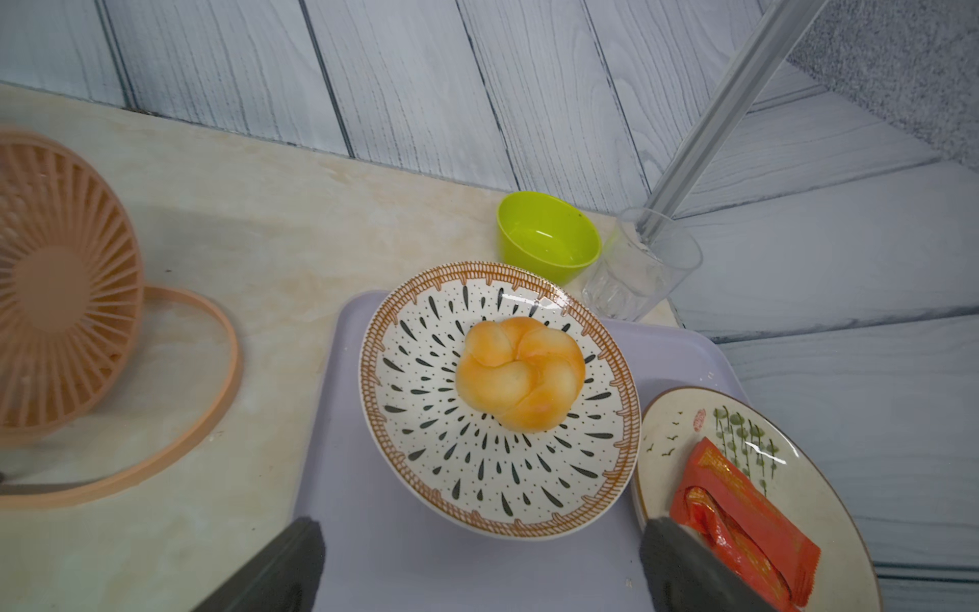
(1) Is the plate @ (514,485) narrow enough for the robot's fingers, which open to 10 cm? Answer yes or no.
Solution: No
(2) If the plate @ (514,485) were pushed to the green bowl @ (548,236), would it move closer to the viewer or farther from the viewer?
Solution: Farther
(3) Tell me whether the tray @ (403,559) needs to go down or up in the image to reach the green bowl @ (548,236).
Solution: Up
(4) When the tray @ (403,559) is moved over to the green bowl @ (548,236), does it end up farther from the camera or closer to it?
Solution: Farther
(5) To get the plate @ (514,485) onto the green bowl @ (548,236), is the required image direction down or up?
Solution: Up
